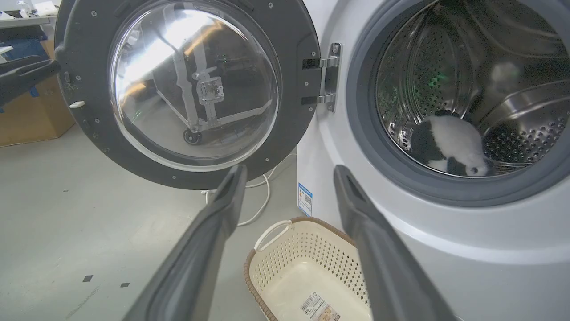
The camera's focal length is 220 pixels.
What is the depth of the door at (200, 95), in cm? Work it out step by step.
Real size ≈ 46.1 cm
Endpoints: (63, 95), (319, 95)
Size in the image = 319 - 63 = 256 px
Depth = focal length * real size / size in the image = 220 * 46.1 / 256 = 39.6 cm
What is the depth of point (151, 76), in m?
0.349
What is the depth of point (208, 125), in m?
0.393
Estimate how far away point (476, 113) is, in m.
0.572
